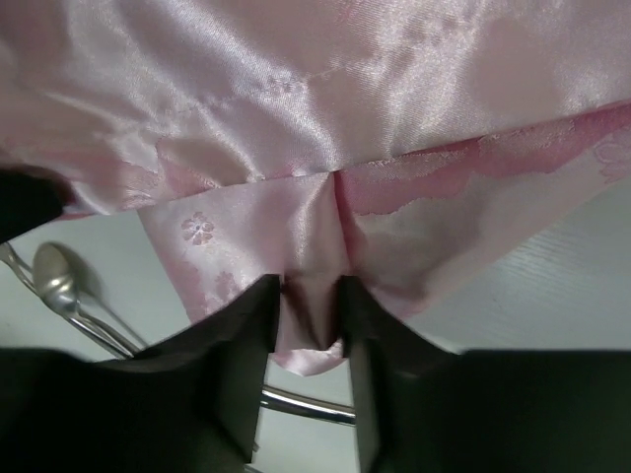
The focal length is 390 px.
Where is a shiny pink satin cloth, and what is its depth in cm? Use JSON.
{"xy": [292, 138], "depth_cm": 12.1}
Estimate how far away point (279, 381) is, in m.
0.240
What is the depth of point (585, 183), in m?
0.116
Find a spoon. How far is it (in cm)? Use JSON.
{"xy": [53, 278], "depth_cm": 24.7}
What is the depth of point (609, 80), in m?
0.101
